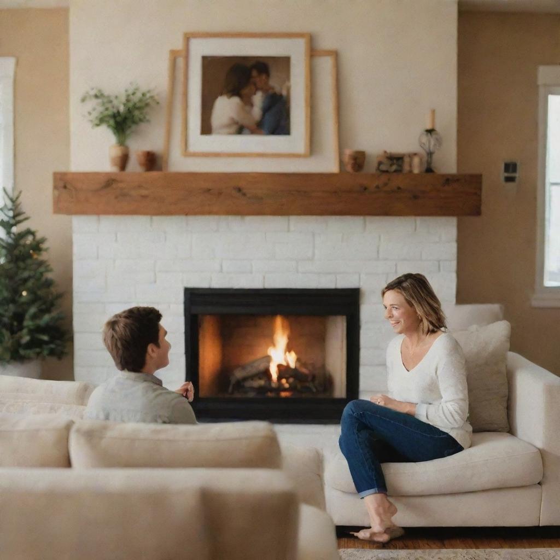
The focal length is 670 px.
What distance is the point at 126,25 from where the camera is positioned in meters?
3.92

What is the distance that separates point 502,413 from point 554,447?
0.90ft

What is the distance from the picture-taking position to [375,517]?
8.09 feet

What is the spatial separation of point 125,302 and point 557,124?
9.74 ft

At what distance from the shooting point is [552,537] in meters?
2.65

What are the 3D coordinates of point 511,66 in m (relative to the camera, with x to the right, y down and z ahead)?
(1.47, -1.36, 4.28)

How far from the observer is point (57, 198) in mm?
3893

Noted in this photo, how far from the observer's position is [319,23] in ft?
12.8

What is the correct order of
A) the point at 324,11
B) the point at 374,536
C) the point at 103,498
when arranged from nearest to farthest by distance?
the point at 103,498 → the point at 374,536 → the point at 324,11

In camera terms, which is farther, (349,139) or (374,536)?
(349,139)

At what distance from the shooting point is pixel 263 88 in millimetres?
3934

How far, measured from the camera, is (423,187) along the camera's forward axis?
380 centimetres

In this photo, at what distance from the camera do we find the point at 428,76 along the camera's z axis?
391 centimetres

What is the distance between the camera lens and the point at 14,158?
4363 millimetres

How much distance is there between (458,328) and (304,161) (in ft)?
4.45

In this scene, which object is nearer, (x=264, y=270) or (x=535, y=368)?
(x=535, y=368)

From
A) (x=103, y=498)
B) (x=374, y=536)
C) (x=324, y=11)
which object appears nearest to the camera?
(x=103, y=498)

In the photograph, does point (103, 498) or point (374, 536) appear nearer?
point (103, 498)

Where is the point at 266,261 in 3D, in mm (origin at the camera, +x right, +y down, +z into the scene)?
(-79, -111, 3957)

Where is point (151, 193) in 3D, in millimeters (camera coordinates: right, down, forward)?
(-732, -495, 3840)

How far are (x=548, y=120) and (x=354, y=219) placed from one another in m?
1.52

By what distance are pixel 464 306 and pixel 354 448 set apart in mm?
1157

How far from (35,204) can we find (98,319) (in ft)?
3.17
